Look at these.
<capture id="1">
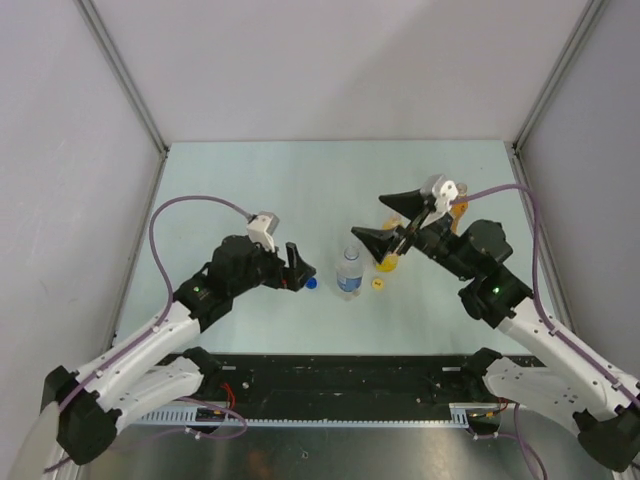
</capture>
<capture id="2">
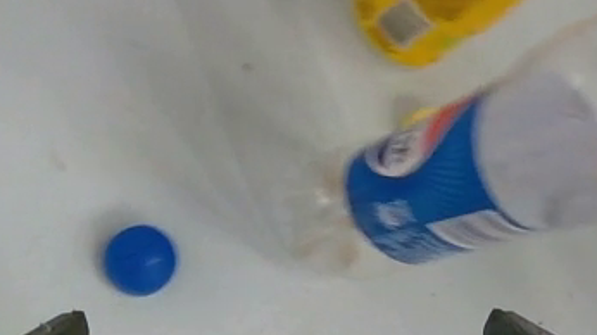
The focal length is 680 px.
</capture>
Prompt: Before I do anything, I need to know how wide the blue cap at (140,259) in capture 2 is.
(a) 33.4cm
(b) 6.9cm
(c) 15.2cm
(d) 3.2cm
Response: d

